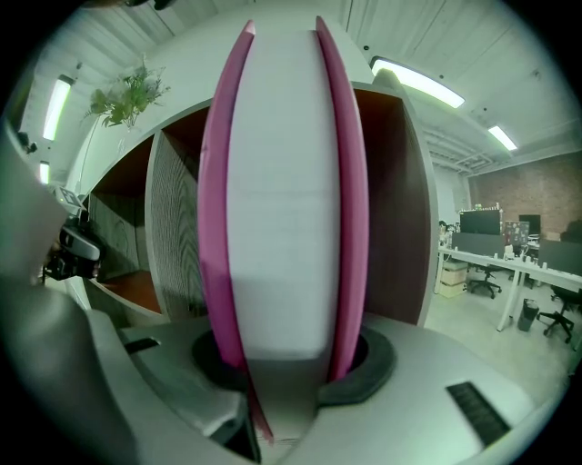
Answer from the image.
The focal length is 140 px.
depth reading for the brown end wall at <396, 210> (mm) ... 125
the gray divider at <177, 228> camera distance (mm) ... 131
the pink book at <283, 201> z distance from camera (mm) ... 42
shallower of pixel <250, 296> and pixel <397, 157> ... pixel <250, 296>
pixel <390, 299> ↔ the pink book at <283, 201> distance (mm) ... 171
